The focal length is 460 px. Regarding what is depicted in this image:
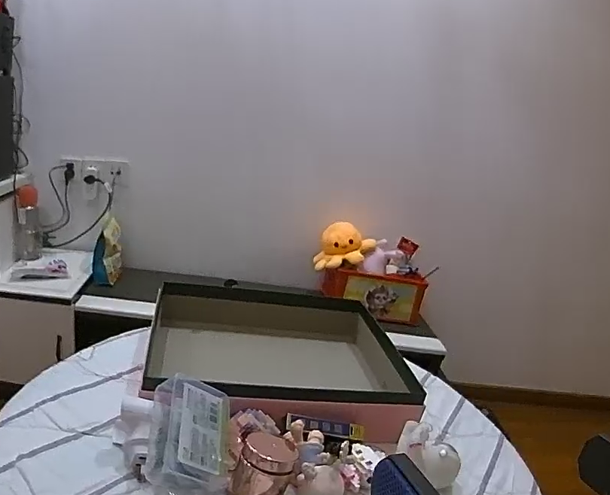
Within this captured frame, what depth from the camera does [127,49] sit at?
1408 mm

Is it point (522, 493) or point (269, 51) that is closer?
point (522, 493)

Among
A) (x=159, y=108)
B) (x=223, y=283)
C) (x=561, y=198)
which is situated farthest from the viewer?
(x=561, y=198)

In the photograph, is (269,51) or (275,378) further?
(269,51)

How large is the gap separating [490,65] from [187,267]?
55.82 inches

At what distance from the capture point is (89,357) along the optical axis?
1.561 ft

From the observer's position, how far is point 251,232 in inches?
64.75

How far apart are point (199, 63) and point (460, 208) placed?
3.530 ft

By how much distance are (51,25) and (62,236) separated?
31.31 inches

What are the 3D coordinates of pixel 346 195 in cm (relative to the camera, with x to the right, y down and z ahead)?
(15.1, -18.5, 166.1)

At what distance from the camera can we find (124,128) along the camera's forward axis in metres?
1.477

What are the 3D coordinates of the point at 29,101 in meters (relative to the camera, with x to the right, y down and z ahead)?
(-0.925, -0.564, 1.386)

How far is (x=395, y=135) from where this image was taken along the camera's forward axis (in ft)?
5.358

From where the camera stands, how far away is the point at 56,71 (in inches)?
54.20

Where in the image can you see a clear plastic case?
[190,435]

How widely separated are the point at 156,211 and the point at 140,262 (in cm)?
20.1

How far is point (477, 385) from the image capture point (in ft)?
6.444

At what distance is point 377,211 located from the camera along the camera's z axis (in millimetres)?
1694
